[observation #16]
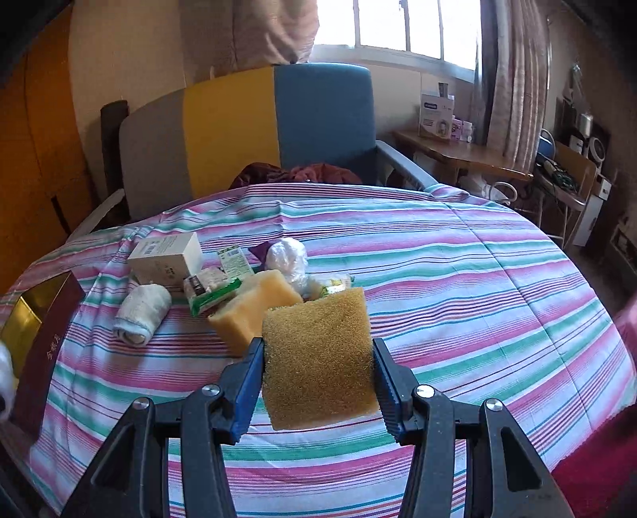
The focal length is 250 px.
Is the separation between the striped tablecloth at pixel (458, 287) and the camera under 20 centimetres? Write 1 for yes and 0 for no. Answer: 0
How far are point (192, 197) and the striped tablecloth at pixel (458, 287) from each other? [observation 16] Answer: 99.0 centimetres
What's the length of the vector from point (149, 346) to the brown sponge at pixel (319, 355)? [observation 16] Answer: 22.5 centimetres
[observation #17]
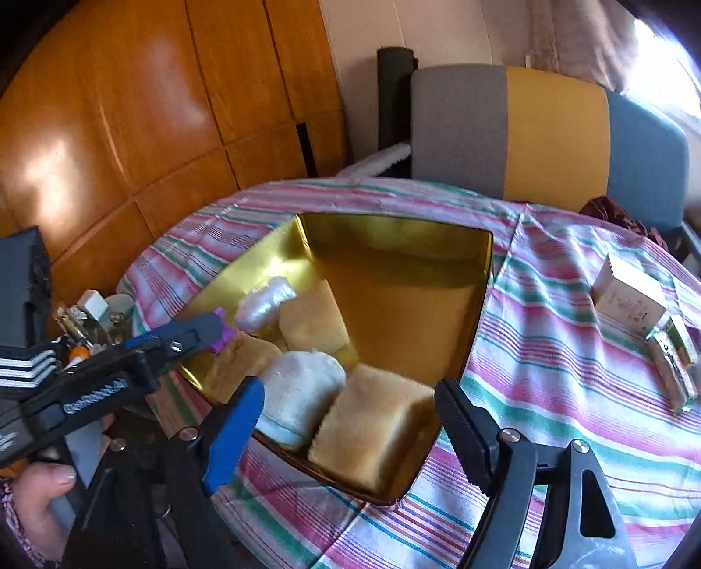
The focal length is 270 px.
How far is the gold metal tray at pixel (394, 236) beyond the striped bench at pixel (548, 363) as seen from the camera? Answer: 14.5 centimetres
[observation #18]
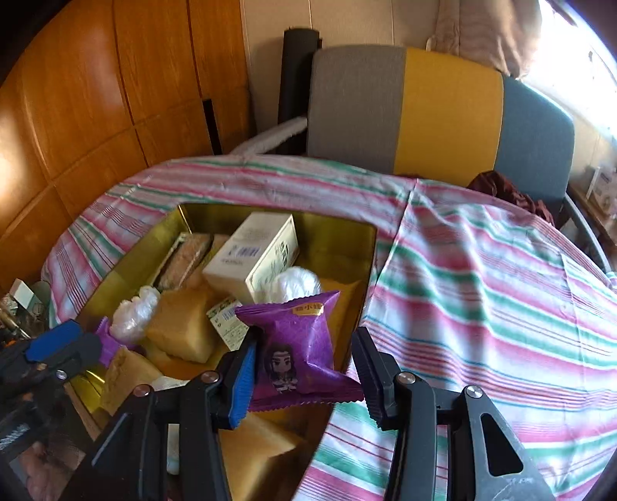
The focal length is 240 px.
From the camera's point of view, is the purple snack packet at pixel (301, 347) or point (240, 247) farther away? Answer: Point (240, 247)
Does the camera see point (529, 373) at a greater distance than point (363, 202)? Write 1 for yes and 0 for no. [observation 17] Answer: 0
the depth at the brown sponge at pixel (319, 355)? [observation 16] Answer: 10.8 centimetres
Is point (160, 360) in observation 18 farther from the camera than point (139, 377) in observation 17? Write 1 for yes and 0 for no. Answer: 1
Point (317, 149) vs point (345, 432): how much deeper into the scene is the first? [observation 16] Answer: 66.6 centimetres
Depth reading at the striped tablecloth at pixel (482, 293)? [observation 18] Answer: 20.9 centimetres
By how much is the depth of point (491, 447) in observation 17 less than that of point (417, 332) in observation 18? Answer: 13.3 centimetres
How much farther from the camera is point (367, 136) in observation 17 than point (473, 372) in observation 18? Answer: 107.1 centimetres
